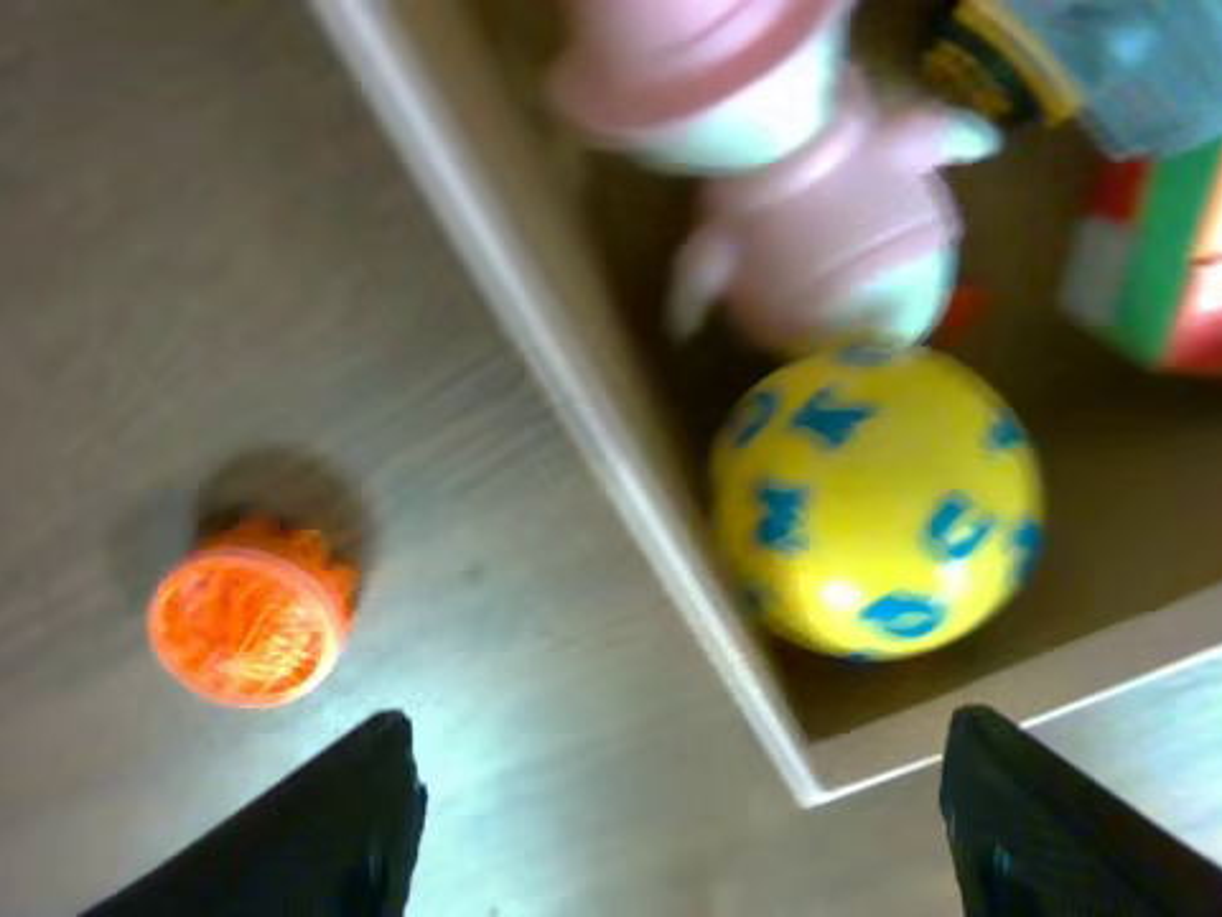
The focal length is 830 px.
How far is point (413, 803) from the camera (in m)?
0.095
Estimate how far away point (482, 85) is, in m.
0.170
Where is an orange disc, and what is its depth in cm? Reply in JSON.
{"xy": [255, 599], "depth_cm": 22.9}
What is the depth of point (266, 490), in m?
0.240
